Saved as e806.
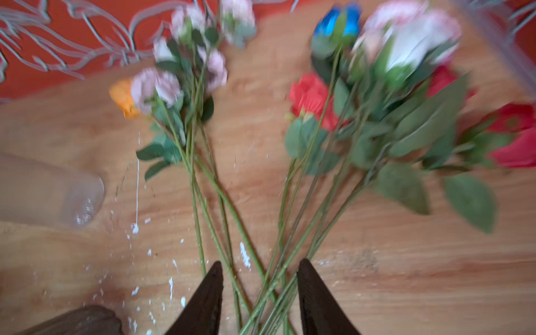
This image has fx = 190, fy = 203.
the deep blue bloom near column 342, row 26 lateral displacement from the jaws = 114 millimeters right
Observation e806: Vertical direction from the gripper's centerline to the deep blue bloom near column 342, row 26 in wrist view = up
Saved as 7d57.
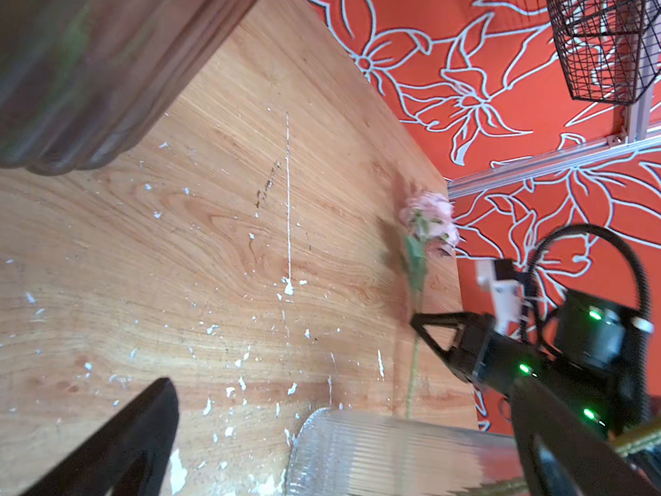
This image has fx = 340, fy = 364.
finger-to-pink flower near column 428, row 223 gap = 443 millimeters
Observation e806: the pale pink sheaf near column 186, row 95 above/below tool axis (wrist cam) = 39 millimeters up
